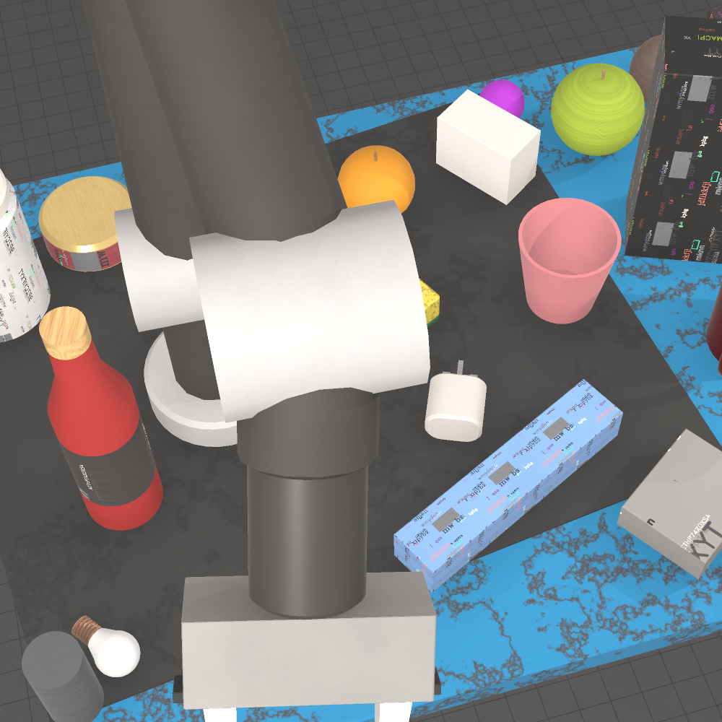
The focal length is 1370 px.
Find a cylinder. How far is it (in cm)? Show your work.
Pixel: (63, 678)
Edges: (36, 693), (89, 665)
Size in pixels = sqrt((89 - 36)^2 + (693 - 665)^2) = 60 px
Physical size ≈ 3.8 cm
Depth = focal length * physical size / size in pixels = 1370 * 3.8 / 60 = 86.8 cm
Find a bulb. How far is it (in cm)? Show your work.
Pixel: (108, 647)
Edges: (92, 654), (123, 631)
Size in pixels = sqrt((123 - 92)^2 + (654 - 631)^2) = 39 px
Physical size ≈ 2.7 cm
Depth = focal length * physical size / size in pixels = 1370 * 2.7 / 39 = 94.8 cm
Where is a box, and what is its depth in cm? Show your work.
Pixel: (487, 146)
Edges: (437, 117), (535, 174)
Size in pixels = sqrt((535 - 437)^2 + (174 - 117)^2) = 113 px
Physical size ≈ 10.3 cm
Depth = focal length * physical size / size in pixels = 1370 * 10.3 / 113 = 124.9 cm
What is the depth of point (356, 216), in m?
0.615
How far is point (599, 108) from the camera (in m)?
1.183
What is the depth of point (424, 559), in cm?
98.5
